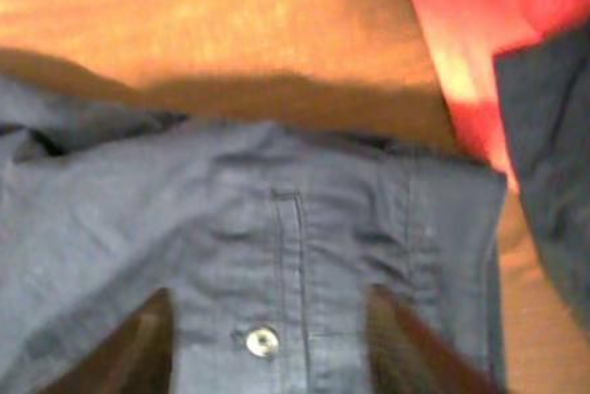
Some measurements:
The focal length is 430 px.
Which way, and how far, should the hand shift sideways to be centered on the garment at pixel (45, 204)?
13.9cm left.
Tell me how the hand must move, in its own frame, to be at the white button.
0.2cm left, 11.7cm down, 10.2cm forward.
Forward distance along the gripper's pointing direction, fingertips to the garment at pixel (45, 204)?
16.0cm.
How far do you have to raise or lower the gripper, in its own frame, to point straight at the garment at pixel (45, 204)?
6.3cm down.
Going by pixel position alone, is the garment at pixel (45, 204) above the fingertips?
Yes.
